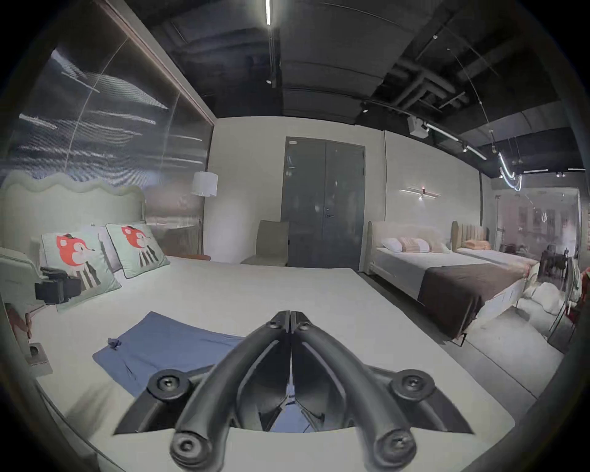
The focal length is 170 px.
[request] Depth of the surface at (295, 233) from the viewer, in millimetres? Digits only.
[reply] 2922
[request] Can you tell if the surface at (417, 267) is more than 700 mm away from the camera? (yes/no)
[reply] Yes
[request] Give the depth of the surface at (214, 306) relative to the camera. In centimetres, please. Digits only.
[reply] 64.7
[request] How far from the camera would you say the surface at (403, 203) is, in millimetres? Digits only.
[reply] 2906
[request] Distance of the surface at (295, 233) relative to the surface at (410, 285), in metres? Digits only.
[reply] 1.907
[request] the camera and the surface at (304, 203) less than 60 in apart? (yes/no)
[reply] No
